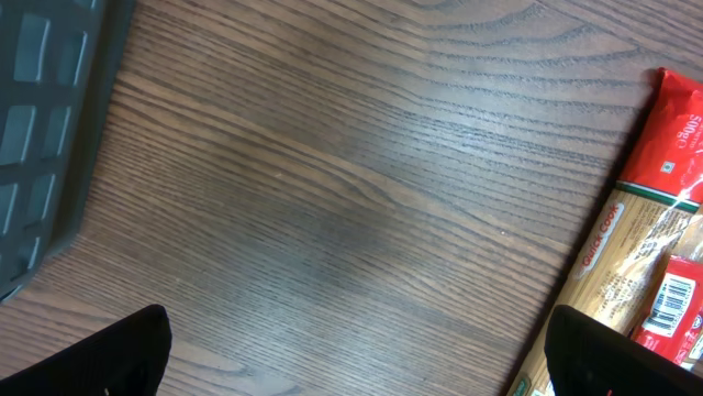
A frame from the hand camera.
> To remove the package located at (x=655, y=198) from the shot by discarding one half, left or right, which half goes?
right
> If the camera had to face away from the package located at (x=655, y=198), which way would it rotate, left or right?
left
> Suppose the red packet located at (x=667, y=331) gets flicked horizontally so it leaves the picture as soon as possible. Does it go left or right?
right
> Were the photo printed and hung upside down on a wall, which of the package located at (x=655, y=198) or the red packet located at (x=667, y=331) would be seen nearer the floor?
the package
